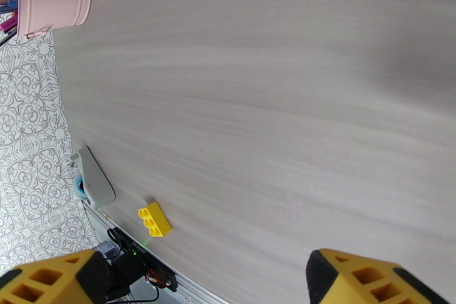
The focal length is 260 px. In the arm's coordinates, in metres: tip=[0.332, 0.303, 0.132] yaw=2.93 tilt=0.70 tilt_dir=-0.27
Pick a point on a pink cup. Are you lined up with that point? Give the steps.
Pink cup: pixel (53, 2)
Going straight down, the gripper lands at: (321, 154)
Gap right in the image: about -0.321 m
Gap up in the image: about 0.146 m
Image right, in the arm's axes = (cos(yaw), sin(yaw)) = (cos(2.93), sin(2.93)) = (-0.978, 0.210)
Image up, in the arm's axes = (-sin(yaw), cos(yaw)) = (-0.210, -0.978)
Move = gap right * image right + gap up * image up = -0.321 * (-0.978, 0.210) + 0.146 * (-0.210, -0.978) = (0.283, -0.210) m
Target = tip + move = (0.332, 0.303) + (0.283, -0.210) = (0.615, 0.093) m
Length of the move = sqrt(0.283^2 + (-0.210)^2) = 0.352 m
Lined up (within 0.02 m)? 0.352 >= 0.02, so no
